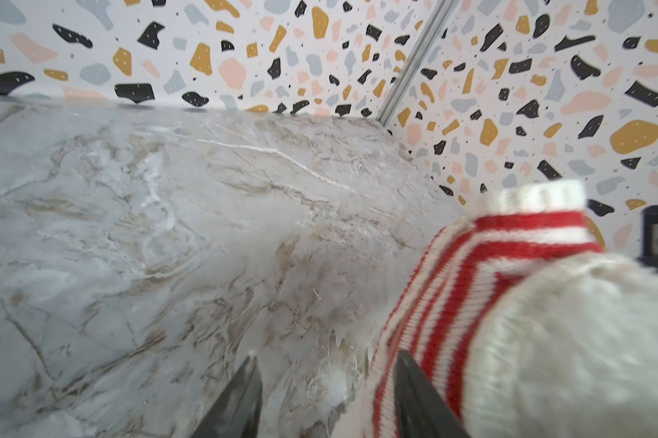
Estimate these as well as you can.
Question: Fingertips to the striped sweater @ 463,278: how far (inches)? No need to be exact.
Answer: 3 inches

